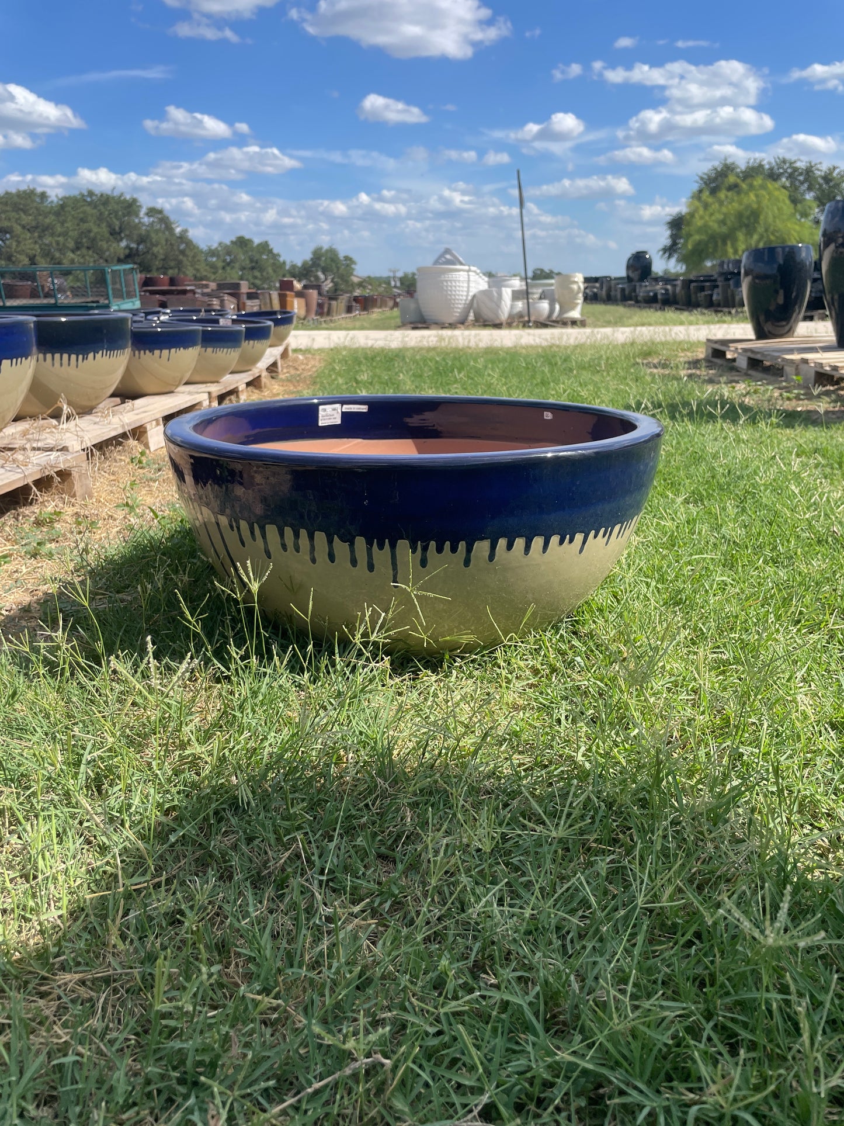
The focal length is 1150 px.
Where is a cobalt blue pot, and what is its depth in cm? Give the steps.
Position in the image: (414, 510)
Edge pixels: (181, 500), (641, 510)
Size in the image = √((641 − 181)² + (510 − 500)²) = 460 px
Actual size ≈ 70.1 cm
Distance from the camera = focal length × actual size / size in the image = 1150 × 70.1 / 460 = 175.2 cm
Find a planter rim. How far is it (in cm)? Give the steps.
Position in the image: (411, 463)
Edge pixels: (165, 432), (660, 432)
Size in the image = 660 − 165 = 495 px
Actual size ≈ 74.1 cm
Distance from the camera = focal length × actual size / size in the image = 1150 × 74.1 / 495 = 172.2 cm
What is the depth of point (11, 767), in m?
1.551
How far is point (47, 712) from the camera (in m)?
1.671
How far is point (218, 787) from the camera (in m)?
1.535
